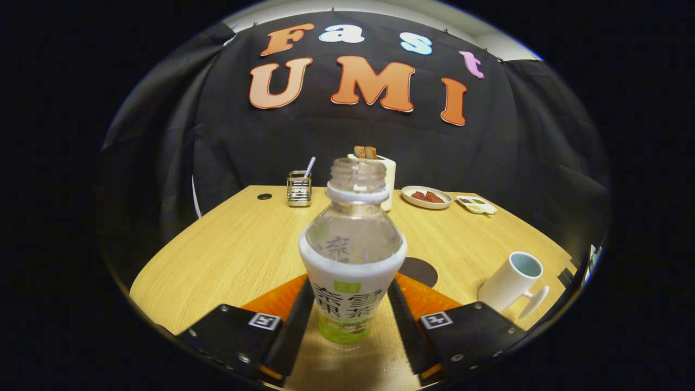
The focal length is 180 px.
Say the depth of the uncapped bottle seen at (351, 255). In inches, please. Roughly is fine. 3 inches
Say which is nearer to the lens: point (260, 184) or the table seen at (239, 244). the table seen at (239, 244)
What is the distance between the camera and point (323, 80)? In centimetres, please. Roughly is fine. 55 centimetres
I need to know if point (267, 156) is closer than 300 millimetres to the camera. nope
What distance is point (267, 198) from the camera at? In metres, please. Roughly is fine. 0.54 metres
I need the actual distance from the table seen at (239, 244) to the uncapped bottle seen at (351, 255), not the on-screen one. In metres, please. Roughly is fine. 0.32 metres
